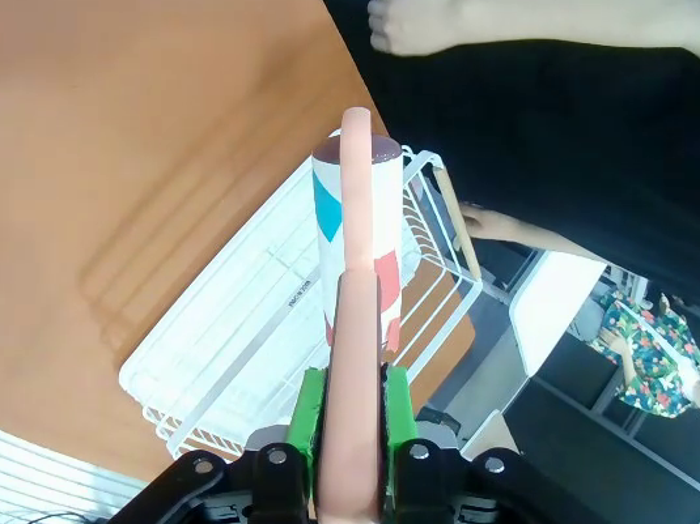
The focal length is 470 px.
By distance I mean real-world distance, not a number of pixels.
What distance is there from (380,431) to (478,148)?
1.678ft

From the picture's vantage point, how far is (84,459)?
0.51 m

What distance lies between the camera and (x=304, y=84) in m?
0.51

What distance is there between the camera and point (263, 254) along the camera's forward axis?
57.5cm

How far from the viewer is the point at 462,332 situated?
107.7 centimetres

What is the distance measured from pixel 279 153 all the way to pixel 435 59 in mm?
227

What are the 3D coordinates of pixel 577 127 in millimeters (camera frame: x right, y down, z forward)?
(242, -144, 452)

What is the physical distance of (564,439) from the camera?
4.35 meters

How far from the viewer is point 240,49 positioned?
437mm

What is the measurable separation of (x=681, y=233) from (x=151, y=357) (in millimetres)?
628

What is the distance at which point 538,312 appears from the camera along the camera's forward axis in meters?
1.28

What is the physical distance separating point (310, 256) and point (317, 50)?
0.27 meters

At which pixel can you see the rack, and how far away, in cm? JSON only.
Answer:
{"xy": [258, 341], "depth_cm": 46.4}

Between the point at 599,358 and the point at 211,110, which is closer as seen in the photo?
the point at 211,110

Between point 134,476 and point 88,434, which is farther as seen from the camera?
point 134,476

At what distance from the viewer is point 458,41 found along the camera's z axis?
489 mm

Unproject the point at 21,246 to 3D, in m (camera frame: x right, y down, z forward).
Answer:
(-0.304, -0.016, 0.367)

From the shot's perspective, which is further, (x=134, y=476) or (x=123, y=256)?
(x=134, y=476)

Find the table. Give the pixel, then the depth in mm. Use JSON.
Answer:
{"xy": [101, 106], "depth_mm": 369}
